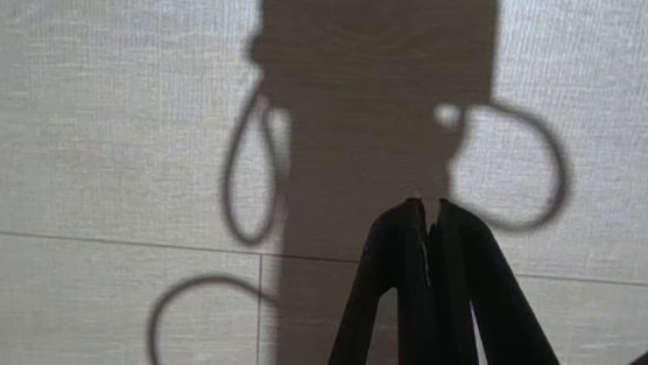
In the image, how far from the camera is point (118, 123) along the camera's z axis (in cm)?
44.6

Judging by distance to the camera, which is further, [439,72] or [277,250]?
[277,250]

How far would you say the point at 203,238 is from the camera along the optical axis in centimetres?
46.3

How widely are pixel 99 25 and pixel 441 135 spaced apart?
199mm

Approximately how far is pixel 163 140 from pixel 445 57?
16.7 centimetres

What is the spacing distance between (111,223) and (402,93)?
19.0cm

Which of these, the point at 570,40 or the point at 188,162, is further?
the point at 188,162

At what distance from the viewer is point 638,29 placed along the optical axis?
1.361ft

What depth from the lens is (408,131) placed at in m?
0.44

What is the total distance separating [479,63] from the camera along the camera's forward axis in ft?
1.40

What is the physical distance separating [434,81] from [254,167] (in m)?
0.11

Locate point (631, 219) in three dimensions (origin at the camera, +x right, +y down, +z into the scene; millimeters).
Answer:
(184, 22, 445)

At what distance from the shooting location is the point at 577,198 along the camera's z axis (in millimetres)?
444

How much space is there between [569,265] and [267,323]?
19.1 cm

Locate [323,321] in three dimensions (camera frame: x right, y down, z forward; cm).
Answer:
(0.0, 8.8, 47.6)

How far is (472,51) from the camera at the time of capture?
0.42 m

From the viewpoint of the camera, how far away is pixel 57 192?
46.1 centimetres

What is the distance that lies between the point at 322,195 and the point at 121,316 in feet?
0.50

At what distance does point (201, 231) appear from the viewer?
0.46 metres

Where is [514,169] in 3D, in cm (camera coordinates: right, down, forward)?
(11.2, -0.7, 44.2)
